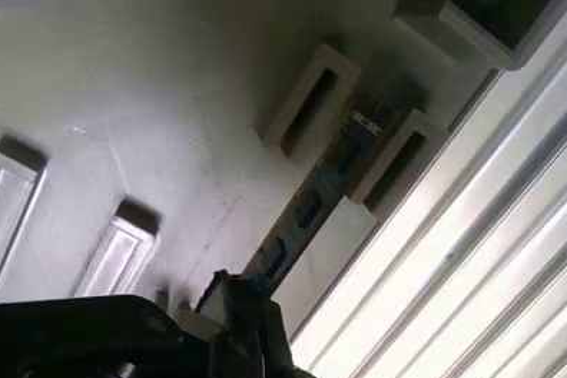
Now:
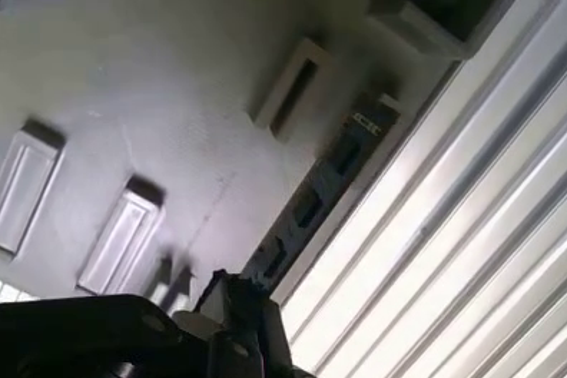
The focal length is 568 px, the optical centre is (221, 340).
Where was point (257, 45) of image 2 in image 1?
[265, 51]
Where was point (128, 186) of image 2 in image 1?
[118, 212]
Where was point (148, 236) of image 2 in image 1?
[141, 267]
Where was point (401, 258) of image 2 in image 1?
[425, 289]
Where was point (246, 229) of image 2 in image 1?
hidden
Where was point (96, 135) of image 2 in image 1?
[82, 154]
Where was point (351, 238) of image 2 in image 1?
[370, 267]
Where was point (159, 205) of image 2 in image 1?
[154, 233]
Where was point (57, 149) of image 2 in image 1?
[37, 171]
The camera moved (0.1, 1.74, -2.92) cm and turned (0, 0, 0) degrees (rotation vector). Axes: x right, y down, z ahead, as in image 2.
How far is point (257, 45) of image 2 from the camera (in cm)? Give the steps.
Match in image 1: (265, 51)
Lens distortion: small
Without the rotation = (265, 51) rotated by (0, 0, 0) degrees = (265, 51)
Shift in x = 265 - 257 = 8 px, too small to triangulate
Depth by eye ~ 22.0 cm
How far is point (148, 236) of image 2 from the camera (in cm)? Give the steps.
Match in image 1: (141, 267)
Lens distortion: small
Without the rotation = (141, 267) rotated by (0, 0, 0) degrees = (141, 267)
Shift in y = 267 - 236 = 31 px
Pixels from centre = 267 - 340 = -73 px
Depth = (focal length * move down - pixels from centre * move ahead) / shift = (568 * 1.74 - (-73) * (-2.92)) / 31 = (988.32 - 213.16) / 31 = 775.16 / 31 = 25.0 cm
